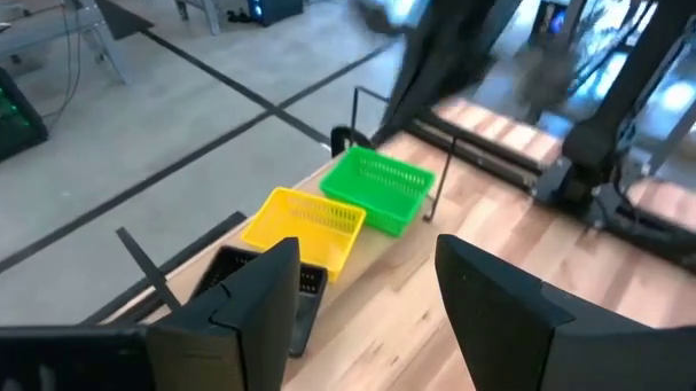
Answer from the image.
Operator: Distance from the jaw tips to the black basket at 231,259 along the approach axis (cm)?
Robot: 35.1 cm
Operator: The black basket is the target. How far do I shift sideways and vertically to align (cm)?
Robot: 15.2 cm left, then 21.3 cm down
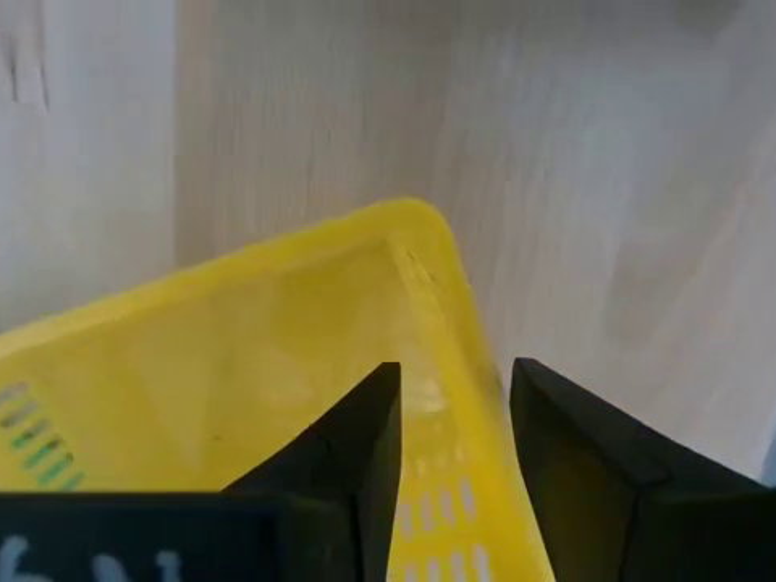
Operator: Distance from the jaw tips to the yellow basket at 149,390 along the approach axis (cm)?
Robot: 5.6 cm
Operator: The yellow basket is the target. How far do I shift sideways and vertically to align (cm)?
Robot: 9.7 cm left, then 3.6 cm down
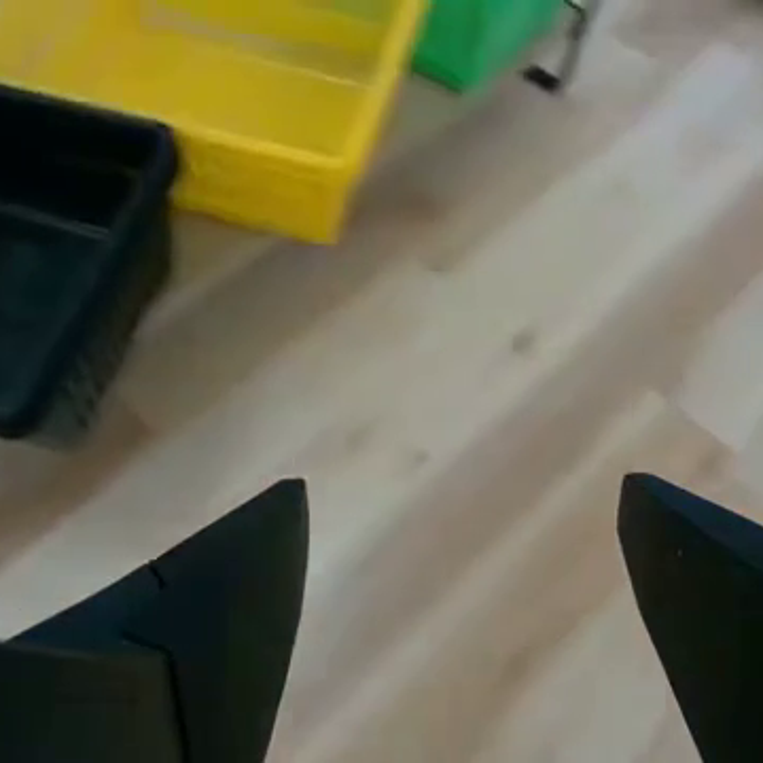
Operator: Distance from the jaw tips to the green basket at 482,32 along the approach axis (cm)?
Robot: 23.4 cm
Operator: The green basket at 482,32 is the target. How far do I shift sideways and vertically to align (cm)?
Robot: 2.4 cm right, then 9.9 cm up
